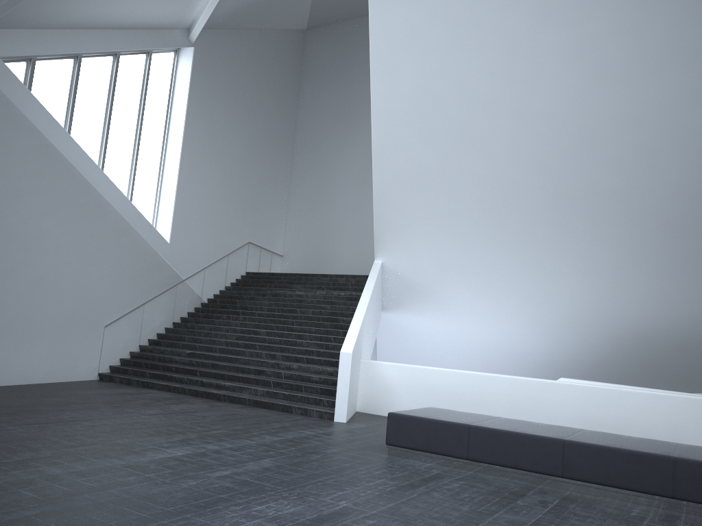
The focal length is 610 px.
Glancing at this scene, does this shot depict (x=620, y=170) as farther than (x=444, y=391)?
No

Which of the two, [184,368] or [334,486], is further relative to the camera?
[184,368]

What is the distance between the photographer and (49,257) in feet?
41.9

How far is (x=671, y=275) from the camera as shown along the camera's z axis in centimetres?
1180

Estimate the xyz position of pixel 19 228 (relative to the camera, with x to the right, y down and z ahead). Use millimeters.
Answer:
(-6522, -681, 11962)

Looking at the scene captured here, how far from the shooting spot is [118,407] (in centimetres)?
1037

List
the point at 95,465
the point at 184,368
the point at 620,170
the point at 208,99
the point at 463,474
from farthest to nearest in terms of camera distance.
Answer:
the point at 208,99, the point at 184,368, the point at 620,170, the point at 463,474, the point at 95,465

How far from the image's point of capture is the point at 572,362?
1525 cm

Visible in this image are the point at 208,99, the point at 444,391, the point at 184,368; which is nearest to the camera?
the point at 444,391

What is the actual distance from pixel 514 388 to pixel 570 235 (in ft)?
11.6

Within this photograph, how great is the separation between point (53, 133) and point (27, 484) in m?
9.36

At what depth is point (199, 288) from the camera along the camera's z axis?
1894 cm

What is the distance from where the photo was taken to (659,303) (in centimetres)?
1241

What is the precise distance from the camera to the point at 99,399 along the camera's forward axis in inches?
436

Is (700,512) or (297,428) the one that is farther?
(297,428)

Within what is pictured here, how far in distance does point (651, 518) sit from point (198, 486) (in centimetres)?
448

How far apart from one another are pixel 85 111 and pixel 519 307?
37.7ft

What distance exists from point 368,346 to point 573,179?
6074 millimetres

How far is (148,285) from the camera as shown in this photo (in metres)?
16.3

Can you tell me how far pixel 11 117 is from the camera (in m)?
11.6

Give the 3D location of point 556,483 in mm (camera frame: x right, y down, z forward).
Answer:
(2395, 2579, 7093)

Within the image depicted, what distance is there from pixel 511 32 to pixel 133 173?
412 inches

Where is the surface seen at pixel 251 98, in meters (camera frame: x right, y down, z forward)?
(-3.57, -5.87, 21.75)
